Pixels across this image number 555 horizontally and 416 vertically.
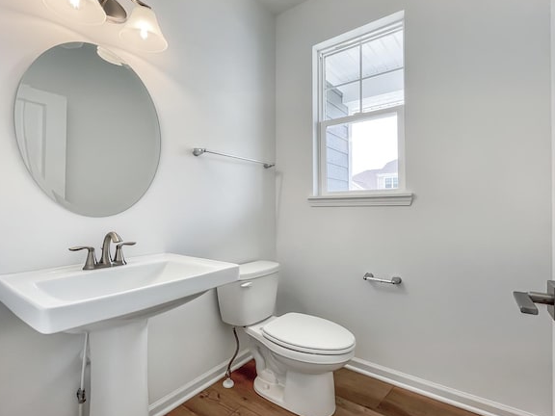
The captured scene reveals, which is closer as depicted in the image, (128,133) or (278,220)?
(128,133)

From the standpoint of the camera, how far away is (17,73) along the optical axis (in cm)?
106

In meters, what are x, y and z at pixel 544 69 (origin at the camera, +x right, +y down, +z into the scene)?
(1.21, -0.63, 1.37)

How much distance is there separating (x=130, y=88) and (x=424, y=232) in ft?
5.55

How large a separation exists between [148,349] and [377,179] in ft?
5.26

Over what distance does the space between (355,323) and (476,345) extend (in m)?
0.64

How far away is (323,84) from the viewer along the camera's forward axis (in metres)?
2.18

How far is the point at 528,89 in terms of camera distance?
141 cm

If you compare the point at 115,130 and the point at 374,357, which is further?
the point at 374,357

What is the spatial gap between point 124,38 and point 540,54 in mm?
1897

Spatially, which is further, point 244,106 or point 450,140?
point 244,106

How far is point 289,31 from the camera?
2.21 metres

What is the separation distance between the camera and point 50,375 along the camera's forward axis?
1149 millimetres

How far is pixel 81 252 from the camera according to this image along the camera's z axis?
4.07 feet

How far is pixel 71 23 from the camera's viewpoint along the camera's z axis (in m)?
1.18

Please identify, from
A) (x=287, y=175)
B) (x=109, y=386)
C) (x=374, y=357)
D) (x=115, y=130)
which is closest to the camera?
(x=109, y=386)

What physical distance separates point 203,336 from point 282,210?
101 cm

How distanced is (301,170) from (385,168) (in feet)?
1.89

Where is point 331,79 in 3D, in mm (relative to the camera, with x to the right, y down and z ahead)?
(394, -938, 2168)

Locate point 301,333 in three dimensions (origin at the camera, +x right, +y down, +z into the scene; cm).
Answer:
(12, 64, 154)

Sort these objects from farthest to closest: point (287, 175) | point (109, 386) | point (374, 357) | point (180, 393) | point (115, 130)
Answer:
point (287, 175) → point (374, 357) → point (180, 393) → point (115, 130) → point (109, 386)

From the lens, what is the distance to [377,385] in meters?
1.79

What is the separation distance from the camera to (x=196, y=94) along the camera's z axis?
1.68 m
